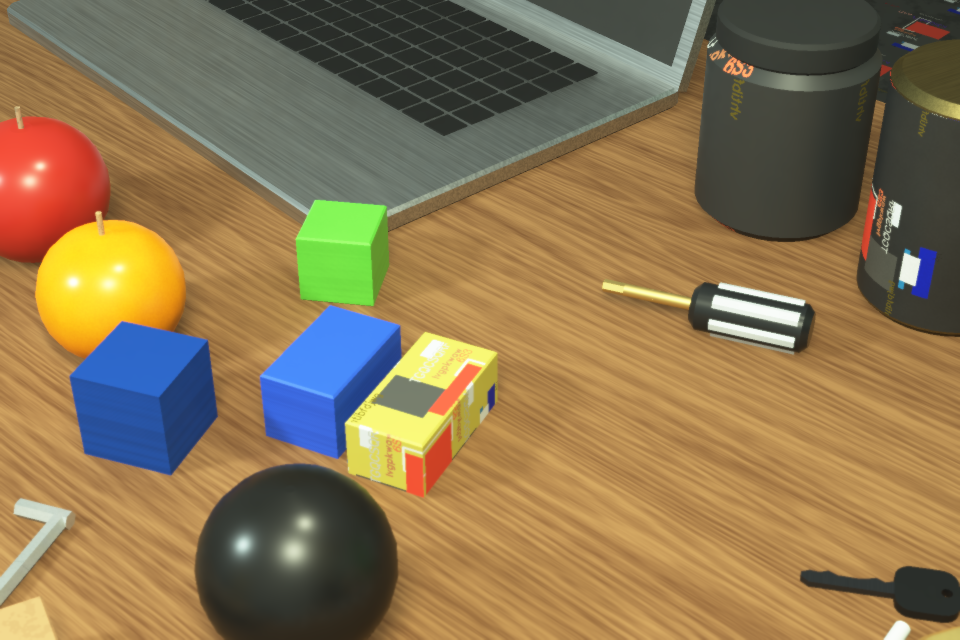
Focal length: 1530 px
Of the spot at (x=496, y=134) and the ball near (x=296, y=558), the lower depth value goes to the ball near (x=296, y=558).
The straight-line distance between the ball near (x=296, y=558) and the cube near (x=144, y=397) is 13.0 centimetres.
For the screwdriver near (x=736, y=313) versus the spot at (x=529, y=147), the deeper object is the spot at (x=529, y=147).
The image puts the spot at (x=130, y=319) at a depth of 61.9 centimetres.
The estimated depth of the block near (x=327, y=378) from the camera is 58.9 centimetres.
